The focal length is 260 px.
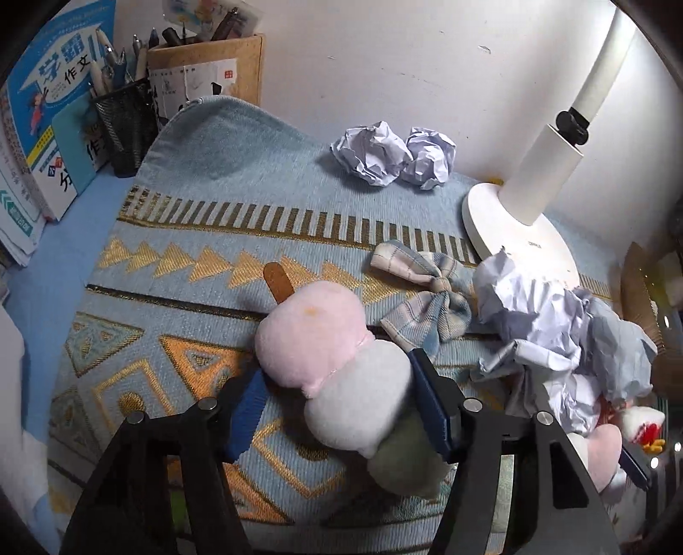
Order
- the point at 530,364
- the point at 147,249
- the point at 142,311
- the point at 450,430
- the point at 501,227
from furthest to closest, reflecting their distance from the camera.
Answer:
the point at 501,227
the point at 147,249
the point at 142,311
the point at 530,364
the point at 450,430

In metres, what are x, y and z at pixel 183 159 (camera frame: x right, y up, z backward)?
(-0.118, 0.096, -0.158)

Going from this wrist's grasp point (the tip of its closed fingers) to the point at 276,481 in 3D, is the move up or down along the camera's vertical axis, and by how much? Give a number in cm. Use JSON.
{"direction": "down", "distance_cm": 5.7}

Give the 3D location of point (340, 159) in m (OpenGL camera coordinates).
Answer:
(0.002, 0.105, -0.202)

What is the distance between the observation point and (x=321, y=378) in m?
0.098

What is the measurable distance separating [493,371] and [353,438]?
9.0cm

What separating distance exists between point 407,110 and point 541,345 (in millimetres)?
226

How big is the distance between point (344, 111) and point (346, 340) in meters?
0.218

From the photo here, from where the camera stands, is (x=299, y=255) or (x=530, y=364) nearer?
(x=530, y=364)

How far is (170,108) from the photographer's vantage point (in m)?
0.128

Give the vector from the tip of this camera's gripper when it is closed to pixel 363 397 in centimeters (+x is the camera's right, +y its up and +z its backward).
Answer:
(1.0, -0.8, 3.8)

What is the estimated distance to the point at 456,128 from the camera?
0.696ft

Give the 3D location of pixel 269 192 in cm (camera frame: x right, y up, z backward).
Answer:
(-5.3, 7.1, -19.0)

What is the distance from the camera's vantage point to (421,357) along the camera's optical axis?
10.6 cm

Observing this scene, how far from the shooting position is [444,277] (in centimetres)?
15.4

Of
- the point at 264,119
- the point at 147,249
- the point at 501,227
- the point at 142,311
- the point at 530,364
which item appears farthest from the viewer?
the point at 501,227

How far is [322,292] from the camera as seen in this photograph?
0.111 meters

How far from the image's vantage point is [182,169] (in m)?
0.164

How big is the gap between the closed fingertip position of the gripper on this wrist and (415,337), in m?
0.041

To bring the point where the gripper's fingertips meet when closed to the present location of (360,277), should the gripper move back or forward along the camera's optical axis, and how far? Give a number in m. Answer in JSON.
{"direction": "forward", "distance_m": 0.032}

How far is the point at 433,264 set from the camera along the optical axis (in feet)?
0.539

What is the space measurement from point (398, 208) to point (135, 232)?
208 mm

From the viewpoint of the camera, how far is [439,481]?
3.16 inches

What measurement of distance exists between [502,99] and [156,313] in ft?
1.110

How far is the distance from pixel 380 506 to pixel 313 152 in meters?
0.275

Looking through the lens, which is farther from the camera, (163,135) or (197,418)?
(163,135)
